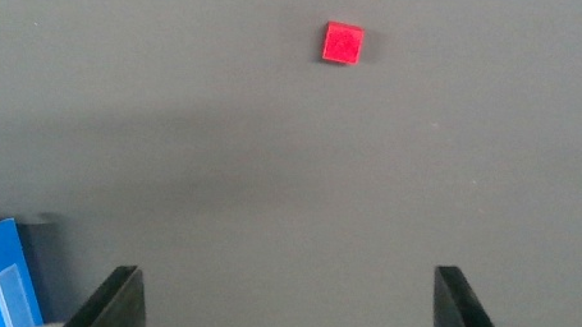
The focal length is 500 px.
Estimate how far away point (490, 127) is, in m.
0.562
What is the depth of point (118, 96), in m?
0.554
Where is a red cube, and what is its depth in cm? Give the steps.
Pixel: (343, 37)
Edge pixels: (325, 39), (361, 47)
Apparent size = sqrt((361 - 325)^2 + (47 - 39)^2) = 37 px
Physical size ≈ 3.9 cm
Distance from the camera = focal length * physical size / apparent size = 500 * 3.9 / 37 = 52.7 cm
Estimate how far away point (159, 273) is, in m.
0.614
